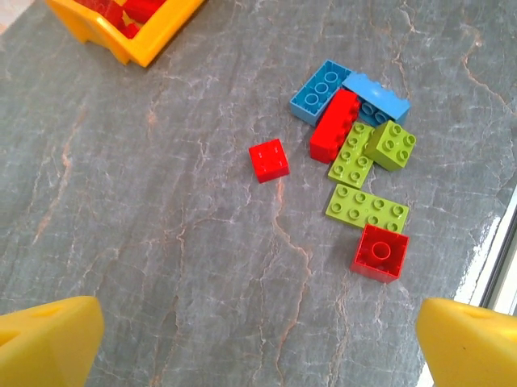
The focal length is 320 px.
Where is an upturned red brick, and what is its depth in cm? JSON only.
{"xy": [380, 252], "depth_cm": 23.8}
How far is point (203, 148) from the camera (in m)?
0.341
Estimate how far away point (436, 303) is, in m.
0.085
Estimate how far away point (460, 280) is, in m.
0.249
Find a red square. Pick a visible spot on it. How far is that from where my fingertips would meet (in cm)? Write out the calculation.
Where the fingertips would meet: pixel (258, 311), depth ≈ 9.4 cm
Red square: pixel (268, 160), depth ≈ 30.0 cm
Forward = object depth − fingertip depth = 30.0 − 9.4 = 20.6 cm
Right of the fingertips ≈ 1.2 cm
Down from the fingertips ≈ -6.7 cm
Total distance = √(forward² + right² + down²) = √(20.6² + 1.2² + (-6.7)²) = 21.7 cm
